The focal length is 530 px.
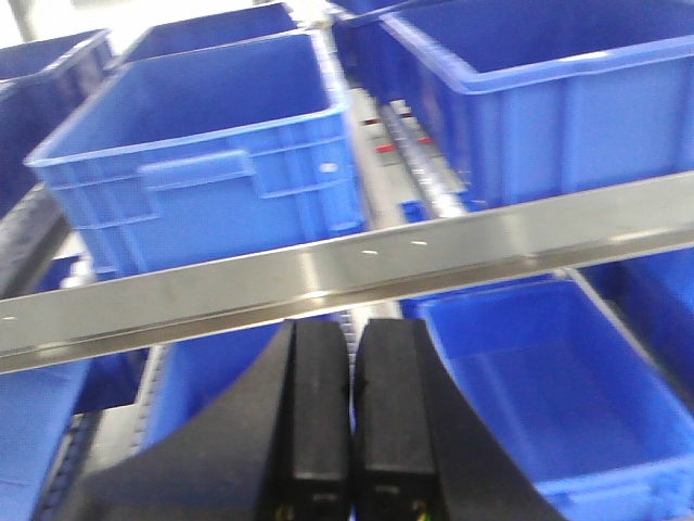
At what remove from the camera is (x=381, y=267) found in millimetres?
602

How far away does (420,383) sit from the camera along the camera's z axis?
0.309ft

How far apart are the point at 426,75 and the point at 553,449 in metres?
0.692

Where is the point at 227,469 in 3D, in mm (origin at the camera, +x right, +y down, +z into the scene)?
(-14, 30, 69)

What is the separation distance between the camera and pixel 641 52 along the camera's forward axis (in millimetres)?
529

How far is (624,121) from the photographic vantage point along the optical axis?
0.569 meters

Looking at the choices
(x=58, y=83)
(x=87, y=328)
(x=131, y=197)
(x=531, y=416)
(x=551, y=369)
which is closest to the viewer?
(x=131, y=197)

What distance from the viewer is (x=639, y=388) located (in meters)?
0.906

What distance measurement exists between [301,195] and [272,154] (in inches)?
2.29

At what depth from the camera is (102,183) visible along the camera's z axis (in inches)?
22.10

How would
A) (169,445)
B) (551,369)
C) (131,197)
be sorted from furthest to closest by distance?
1. (551,369)
2. (131,197)
3. (169,445)

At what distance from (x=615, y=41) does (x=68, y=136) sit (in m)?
0.808

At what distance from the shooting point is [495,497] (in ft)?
0.220

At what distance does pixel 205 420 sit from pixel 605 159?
0.606 meters

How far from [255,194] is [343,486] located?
511 mm

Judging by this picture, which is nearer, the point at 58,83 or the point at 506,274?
the point at 506,274

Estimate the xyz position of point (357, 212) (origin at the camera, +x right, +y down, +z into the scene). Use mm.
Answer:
(27, -29, 636)

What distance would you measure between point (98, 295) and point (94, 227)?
7.6 centimetres

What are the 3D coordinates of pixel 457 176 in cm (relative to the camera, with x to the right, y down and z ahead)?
(17.0, -8.3, 74.2)

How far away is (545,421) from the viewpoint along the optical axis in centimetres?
100.6

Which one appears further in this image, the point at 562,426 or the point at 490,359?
the point at 490,359

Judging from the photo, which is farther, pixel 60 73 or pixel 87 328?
pixel 60 73

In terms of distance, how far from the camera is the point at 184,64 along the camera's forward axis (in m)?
0.905
